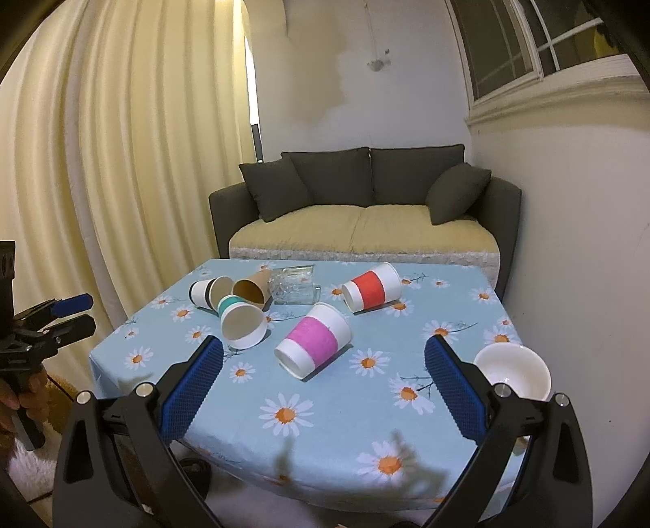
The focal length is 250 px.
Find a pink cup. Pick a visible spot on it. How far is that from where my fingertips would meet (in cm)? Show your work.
Where the fingertips would meet: pixel (324, 338), depth ≈ 12.9 cm
Pink cup: pixel (323, 332), depth ≈ 31.3 cm
Ahead = object depth - fingertip depth = 31.3 - 12.9 = 18.4 cm
Right of the fingertips ≈ 0.1 cm
Down from the fingertips ≈ 4.4 cm
Straight-line distance = √(ahead² + right² + down²) = √(18.4² + 0.1² + 4.4²) = 18.9 cm
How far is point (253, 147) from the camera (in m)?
1.66
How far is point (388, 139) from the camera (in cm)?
134.1
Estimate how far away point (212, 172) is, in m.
1.29
